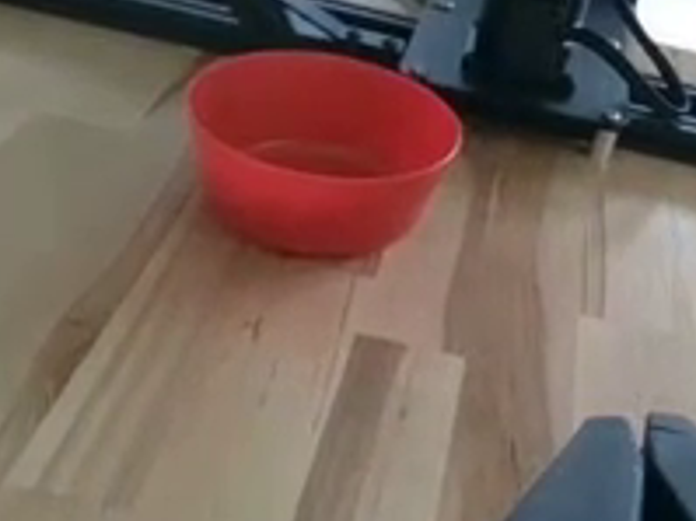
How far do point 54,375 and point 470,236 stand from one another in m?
0.201

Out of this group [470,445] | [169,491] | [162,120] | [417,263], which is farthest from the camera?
[162,120]

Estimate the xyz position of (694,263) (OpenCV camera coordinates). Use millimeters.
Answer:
(168, 2, 532)

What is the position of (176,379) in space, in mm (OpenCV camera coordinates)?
(-58, 42, 417)

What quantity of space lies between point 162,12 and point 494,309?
0.926 ft

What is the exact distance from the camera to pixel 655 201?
1.913 feet

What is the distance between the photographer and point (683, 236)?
21.84 inches

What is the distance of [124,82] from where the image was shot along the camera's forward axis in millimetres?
605

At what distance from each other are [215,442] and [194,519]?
0.036 m

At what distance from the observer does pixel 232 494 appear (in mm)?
374

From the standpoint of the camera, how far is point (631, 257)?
0.531 m

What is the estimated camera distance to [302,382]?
0.425m

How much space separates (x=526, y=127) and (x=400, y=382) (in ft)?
0.771

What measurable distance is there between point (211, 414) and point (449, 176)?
21.7 centimetres

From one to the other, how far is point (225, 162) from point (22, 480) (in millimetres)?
159

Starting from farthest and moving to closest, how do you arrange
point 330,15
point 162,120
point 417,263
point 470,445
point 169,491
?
point 330,15
point 162,120
point 417,263
point 470,445
point 169,491

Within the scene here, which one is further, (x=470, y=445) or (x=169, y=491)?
(x=470, y=445)

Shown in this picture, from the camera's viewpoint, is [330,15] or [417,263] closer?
[417,263]

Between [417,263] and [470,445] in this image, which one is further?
[417,263]

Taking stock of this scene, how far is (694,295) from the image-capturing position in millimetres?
508

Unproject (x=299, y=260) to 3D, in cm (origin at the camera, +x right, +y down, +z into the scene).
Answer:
(-1.8, 0.0, 49.0)

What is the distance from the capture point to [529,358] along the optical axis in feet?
1.490

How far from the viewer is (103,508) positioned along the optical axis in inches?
14.27
